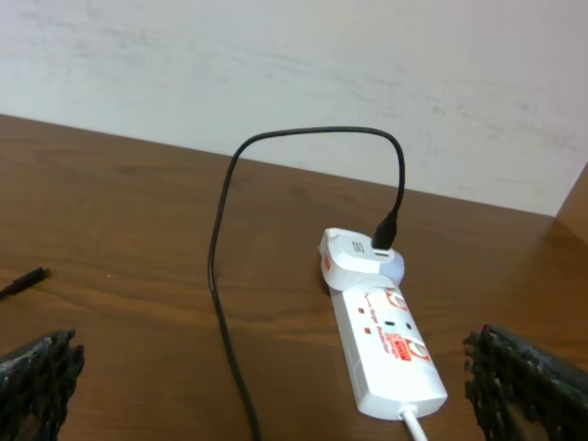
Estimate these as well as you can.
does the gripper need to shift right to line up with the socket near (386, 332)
yes
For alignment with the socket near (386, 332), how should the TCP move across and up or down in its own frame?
right: 0.096 metres / down: 0.144 metres
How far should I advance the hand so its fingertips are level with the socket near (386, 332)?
0.184 metres
